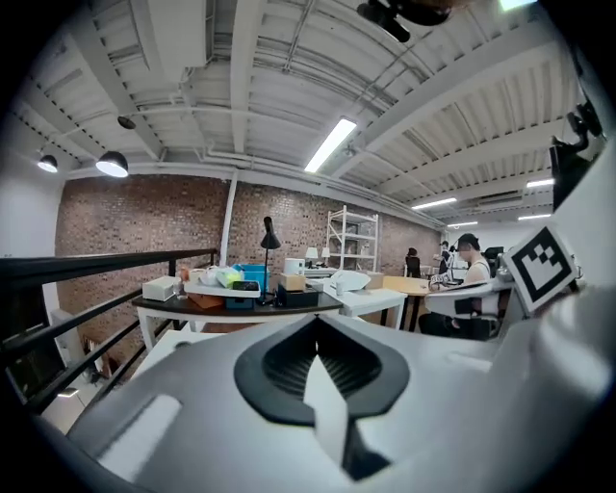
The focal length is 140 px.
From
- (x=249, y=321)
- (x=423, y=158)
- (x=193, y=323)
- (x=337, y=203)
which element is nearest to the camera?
(x=249, y=321)

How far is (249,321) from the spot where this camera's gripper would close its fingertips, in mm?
714

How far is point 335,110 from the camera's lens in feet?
5.018

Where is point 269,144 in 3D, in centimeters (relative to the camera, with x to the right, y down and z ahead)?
(-76.4, -178.9, 229.6)

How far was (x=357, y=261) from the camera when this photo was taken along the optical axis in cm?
343.5

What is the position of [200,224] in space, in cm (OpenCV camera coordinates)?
(-204.9, -33.8, 231.0)

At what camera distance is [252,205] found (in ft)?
8.781

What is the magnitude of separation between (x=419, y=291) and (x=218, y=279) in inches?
61.83

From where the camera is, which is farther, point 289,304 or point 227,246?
point 227,246

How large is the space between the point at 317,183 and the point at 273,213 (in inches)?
48.06

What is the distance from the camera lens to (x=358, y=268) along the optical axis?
3422 millimetres

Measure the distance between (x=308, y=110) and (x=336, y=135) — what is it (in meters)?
0.691

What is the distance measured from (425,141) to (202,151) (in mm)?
3900

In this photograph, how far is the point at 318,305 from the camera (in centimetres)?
81.2

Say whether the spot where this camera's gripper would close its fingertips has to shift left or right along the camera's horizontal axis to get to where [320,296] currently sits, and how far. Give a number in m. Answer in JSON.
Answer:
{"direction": "right", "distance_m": 0.056}

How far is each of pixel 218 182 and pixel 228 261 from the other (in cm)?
155.6

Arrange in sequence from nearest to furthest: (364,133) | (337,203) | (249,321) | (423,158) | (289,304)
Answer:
(249,321) → (289,304) → (364,133) → (423,158) → (337,203)

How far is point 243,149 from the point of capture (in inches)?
81.21

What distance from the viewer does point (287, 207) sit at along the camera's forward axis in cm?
293.2

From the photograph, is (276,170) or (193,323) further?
(276,170)

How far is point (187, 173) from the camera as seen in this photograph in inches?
84.88

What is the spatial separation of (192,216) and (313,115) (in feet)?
8.698

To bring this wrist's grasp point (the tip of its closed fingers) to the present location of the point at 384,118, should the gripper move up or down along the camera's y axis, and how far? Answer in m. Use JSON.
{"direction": "up", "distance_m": 1.699}

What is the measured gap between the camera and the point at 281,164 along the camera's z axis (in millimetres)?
2383

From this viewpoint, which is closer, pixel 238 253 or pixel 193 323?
pixel 193 323

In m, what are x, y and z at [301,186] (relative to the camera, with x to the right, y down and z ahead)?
(-0.201, -1.238, 3.035)

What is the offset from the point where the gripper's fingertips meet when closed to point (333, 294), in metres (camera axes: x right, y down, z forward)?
(0.155, 0.318, 0.899)
